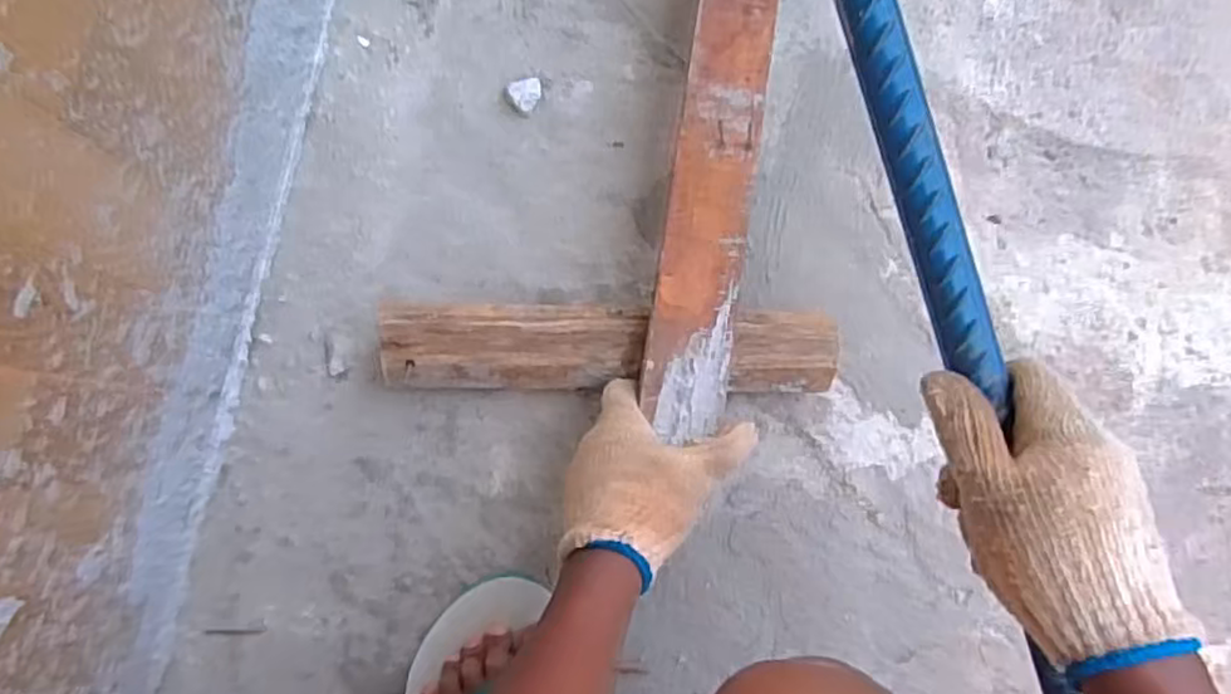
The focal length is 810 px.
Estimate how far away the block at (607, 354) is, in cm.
61.6
